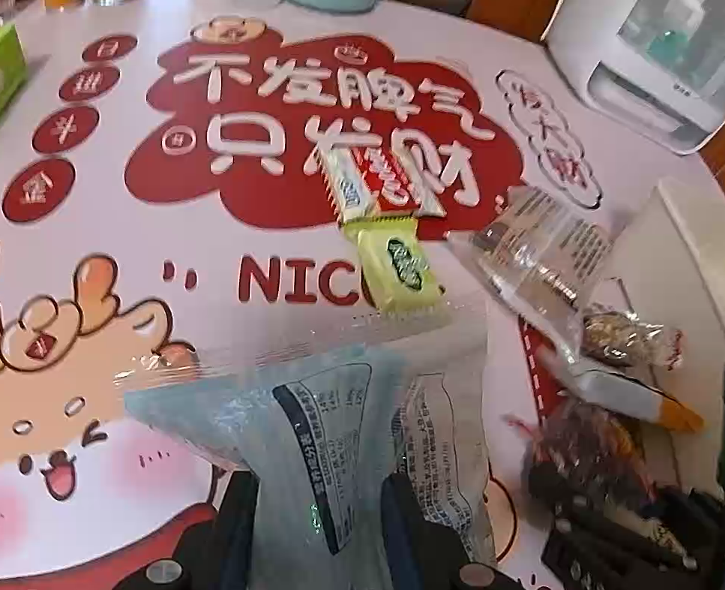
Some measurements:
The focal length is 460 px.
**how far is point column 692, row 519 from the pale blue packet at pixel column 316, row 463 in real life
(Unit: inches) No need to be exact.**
I get 7 inches.

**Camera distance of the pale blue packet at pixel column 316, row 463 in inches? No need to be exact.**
5 inches from the camera.

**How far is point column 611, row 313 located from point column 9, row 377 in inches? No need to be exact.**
Close to 15 inches.

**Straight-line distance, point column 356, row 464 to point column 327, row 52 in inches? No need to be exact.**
Somewhere around 16 inches.

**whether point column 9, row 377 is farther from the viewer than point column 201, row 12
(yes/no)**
No

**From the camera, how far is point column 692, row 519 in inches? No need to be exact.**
Approximately 6 inches.

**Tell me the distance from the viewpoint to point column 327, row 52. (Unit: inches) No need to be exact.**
Around 16 inches.

